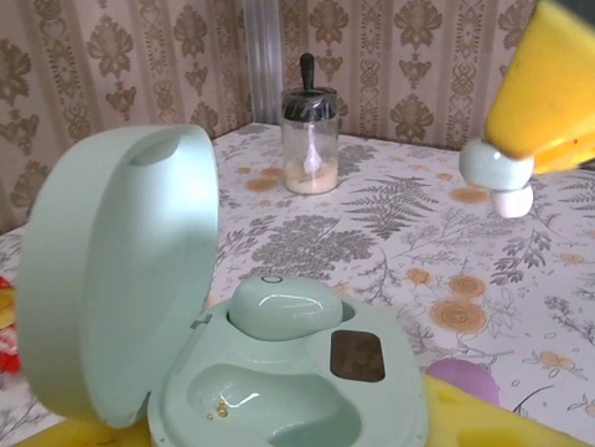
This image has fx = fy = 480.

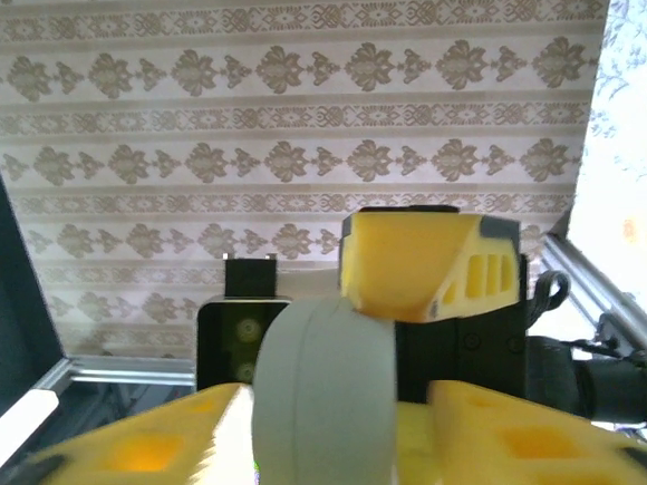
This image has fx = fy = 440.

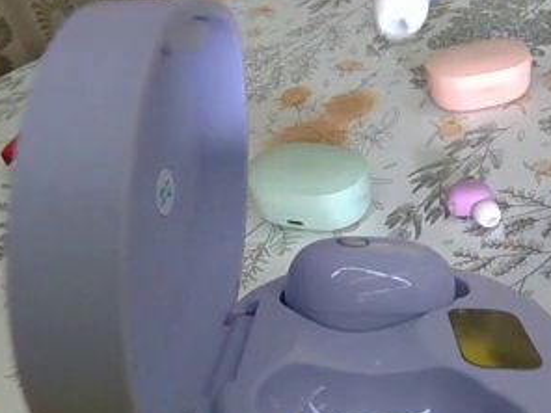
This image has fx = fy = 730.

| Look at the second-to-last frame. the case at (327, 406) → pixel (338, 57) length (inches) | 25 |
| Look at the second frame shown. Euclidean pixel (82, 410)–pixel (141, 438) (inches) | 125 |
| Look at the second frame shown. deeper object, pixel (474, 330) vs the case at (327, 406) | pixel (474, 330) |
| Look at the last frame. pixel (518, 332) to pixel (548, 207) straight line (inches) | 10 |
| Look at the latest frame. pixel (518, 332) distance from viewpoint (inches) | 3 |
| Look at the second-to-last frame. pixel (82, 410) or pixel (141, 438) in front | pixel (141, 438) |
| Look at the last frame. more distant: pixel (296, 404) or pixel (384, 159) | pixel (384, 159) |
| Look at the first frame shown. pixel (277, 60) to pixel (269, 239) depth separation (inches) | 13 |
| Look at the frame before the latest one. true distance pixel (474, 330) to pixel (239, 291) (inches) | 4 |
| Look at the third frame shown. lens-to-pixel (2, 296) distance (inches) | 14 |
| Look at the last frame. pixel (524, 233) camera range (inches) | 12 |
